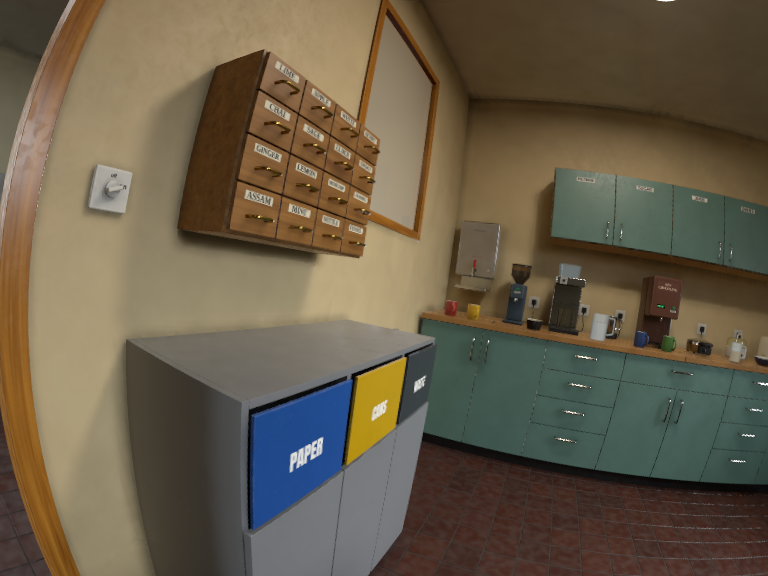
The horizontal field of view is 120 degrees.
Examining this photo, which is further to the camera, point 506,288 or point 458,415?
point 506,288

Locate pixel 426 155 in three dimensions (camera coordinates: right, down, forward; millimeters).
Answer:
(252, -785, 2064)

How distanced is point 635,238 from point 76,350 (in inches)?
108.62

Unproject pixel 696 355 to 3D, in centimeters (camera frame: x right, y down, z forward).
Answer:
(197.0, 42.6, 168.9)

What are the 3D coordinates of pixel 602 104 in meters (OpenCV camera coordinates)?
(1.751, -1.471, 2.314)

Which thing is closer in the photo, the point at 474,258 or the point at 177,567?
the point at 177,567

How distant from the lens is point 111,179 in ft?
1.791

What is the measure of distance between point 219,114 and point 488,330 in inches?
74.21

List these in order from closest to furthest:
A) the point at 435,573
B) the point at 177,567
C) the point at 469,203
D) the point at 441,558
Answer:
1. the point at 177,567
2. the point at 435,573
3. the point at 441,558
4. the point at 469,203

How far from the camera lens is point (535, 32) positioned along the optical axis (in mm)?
1727

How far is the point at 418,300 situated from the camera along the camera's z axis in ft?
7.528

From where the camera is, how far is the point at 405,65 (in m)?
1.868

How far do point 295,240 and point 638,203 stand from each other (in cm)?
229.8

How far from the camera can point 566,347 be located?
1951 mm

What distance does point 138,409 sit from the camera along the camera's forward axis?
616 mm

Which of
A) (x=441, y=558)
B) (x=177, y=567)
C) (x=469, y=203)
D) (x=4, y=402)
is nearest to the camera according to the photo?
(x=4, y=402)

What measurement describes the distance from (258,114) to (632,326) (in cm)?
271.4

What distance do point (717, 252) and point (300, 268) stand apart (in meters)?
2.613

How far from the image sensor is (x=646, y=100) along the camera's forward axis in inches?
79.54

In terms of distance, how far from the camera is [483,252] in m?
2.640

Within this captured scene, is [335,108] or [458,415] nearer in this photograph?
[335,108]

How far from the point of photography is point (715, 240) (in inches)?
69.21

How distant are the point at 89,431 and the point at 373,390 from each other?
2.194ft
